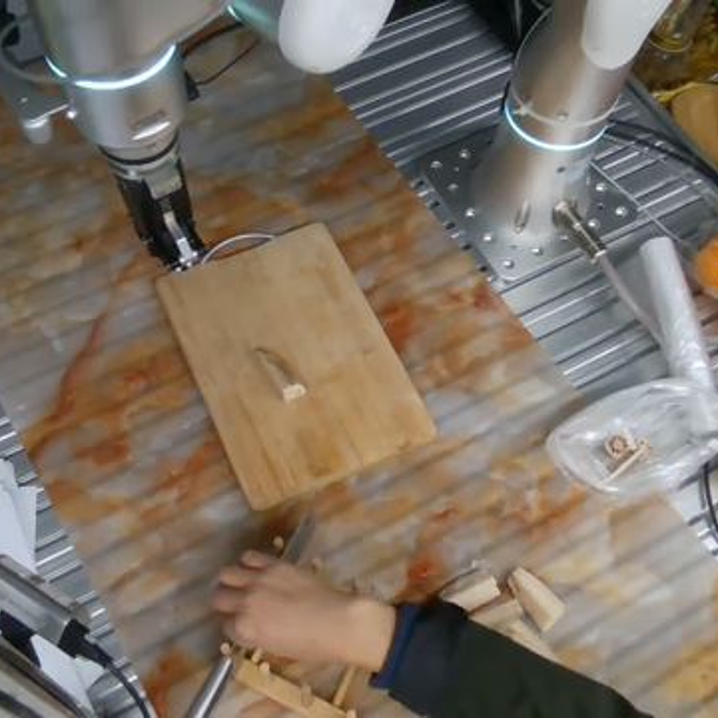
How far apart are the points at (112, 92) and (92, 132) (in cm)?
5.9
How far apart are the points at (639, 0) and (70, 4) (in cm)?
56.0
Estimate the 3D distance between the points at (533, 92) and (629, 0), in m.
0.169
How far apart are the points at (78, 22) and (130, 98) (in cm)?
8.1
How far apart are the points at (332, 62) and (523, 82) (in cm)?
46.2
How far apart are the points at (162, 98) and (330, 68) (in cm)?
14.3
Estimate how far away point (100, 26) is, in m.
0.630
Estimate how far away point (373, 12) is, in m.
0.641
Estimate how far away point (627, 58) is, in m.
0.979
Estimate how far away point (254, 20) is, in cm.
64.3
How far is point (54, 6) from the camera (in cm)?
61.8
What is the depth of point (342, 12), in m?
0.615
